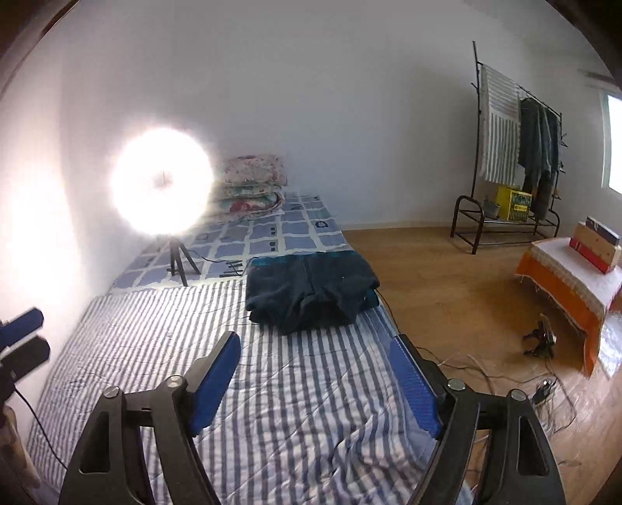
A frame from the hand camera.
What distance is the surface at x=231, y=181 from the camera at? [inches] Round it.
The surface at x=231, y=181 sits about 44 in away.
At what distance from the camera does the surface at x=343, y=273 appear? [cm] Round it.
It's roughly 62 cm from the lens.
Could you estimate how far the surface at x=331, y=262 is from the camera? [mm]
654 mm from the camera.
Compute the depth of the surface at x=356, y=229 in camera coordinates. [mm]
1896 mm or so.
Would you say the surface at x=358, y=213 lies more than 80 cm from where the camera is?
Yes
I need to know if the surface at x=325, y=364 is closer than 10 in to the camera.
No
